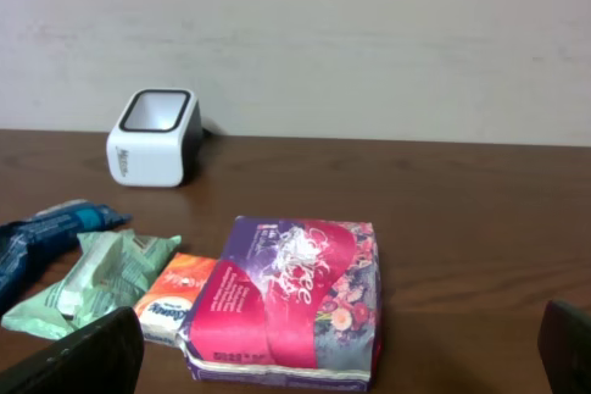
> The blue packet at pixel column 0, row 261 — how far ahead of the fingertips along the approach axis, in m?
0.187 m
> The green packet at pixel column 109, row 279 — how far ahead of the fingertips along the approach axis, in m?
0.164 m
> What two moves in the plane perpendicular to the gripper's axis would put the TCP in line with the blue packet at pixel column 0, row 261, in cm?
Left: 26.6 cm, then down: 10.4 cm
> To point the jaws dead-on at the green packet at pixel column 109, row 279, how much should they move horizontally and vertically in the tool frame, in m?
Left: 0.166 m, then down: 0.103 m
